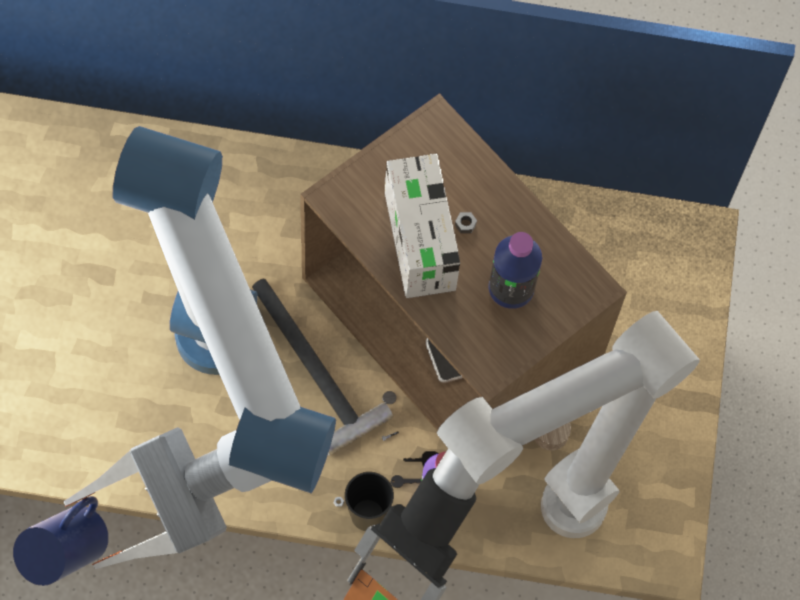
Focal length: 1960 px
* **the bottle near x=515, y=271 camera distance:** 8.4ft
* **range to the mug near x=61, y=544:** 7.8ft
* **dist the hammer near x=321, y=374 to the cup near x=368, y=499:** 0.7ft
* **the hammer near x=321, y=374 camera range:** 9.4ft
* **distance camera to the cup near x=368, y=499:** 9.3ft
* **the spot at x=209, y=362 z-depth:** 9.4ft
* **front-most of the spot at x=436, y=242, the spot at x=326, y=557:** the spot at x=436, y=242
